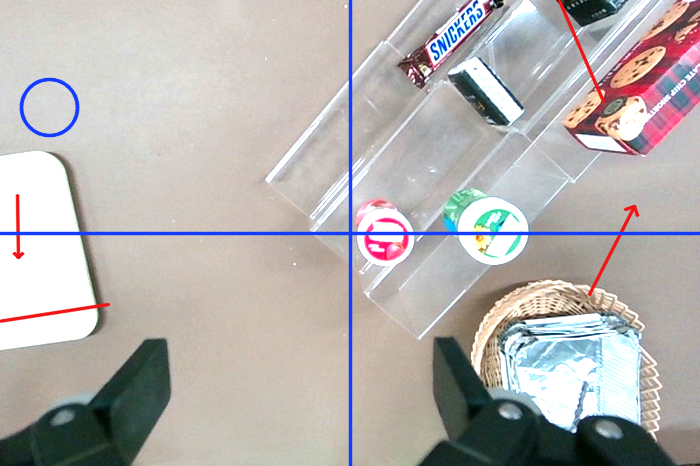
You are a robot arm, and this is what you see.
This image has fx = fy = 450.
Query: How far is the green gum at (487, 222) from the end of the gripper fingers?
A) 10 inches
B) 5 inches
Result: A
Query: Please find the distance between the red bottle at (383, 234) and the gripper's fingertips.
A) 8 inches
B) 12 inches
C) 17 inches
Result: B
